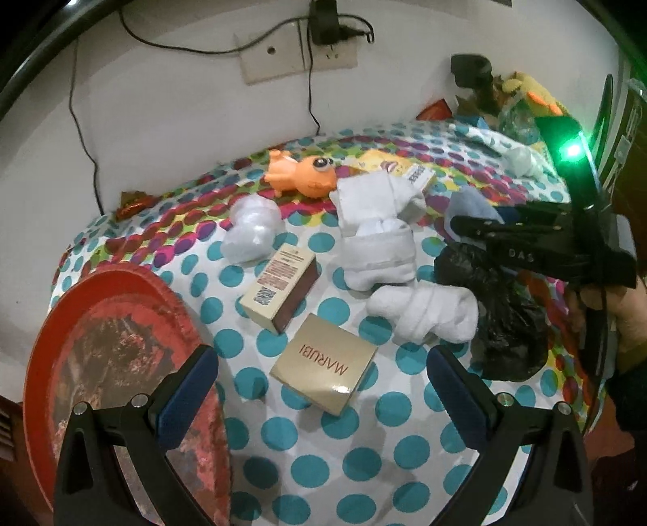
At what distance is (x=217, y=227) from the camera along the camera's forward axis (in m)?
0.25

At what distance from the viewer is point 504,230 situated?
0.478 feet

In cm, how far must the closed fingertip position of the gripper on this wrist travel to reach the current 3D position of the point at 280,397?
6.2

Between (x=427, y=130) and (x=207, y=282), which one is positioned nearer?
(x=207, y=282)

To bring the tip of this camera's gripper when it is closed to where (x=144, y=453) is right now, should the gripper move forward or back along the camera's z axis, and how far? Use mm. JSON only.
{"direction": "back", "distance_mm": 89}

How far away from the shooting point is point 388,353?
0.547 ft

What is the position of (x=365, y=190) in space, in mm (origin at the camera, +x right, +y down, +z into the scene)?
(37, -72, 201)

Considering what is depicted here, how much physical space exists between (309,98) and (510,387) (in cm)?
42.4

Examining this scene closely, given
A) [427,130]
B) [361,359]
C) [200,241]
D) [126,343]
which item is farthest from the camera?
[427,130]

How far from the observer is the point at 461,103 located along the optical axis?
0.37m

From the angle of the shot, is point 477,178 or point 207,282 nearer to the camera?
point 207,282

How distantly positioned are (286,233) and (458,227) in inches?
6.51

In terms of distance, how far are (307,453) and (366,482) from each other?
44 mm

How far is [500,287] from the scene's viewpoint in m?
0.14

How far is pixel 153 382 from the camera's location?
16.0 centimetres

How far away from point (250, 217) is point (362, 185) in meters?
0.10

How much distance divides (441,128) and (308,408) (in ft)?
1.59

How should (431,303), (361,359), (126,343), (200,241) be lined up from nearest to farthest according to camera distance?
(361,359) → (431,303) → (126,343) → (200,241)

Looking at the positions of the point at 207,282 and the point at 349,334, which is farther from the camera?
the point at 207,282

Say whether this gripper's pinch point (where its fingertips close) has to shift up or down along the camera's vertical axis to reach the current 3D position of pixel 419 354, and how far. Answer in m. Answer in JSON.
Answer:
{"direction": "down", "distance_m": 0.022}

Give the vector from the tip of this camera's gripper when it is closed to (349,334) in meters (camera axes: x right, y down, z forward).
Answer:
(0.015, -0.002, 0.002)

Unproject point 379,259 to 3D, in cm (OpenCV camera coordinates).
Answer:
(4.0, -1.1, 16.9)

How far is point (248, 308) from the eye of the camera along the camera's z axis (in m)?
0.17

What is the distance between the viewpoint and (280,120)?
0.32 m

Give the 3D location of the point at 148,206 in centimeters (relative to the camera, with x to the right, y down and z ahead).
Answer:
(-26.7, -10.5, 30.4)

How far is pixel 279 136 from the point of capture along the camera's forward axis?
1.126 feet

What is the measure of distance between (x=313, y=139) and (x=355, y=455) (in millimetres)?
398
